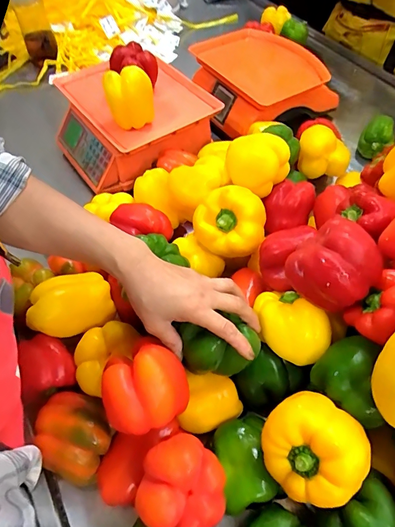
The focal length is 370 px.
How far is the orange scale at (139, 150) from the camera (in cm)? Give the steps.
Edge pixels: (57, 133), (211, 133)
Actual span ~ 32.6 cm
Span in pixels = 211 - 57 = 154 px
Distance from the camera = focal length * actual span / span in pixels = 370 * 32.6 / 154 = 78.3 cm
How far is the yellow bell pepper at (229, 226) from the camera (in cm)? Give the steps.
Edge pixels: (192, 221), (265, 221)
Actual span ~ 10.6 cm
Span in pixels = 265 - 192 = 73 px
Distance from the camera = focal length * actual span / span in pixels = 370 * 10.6 / 73 = 53.7 cm
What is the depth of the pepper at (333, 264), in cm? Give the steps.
Edge pixels: (303, 297), (370, 235)
Actual span ~ 10.1 cm
Span in pixels = sqrt((370 - 303)**2 + (297 - 235)**2) = 91 px
Distance from the camera = focal length * actual span / span in pixels = 370 * 10.1 / 91 = 41.1 cm
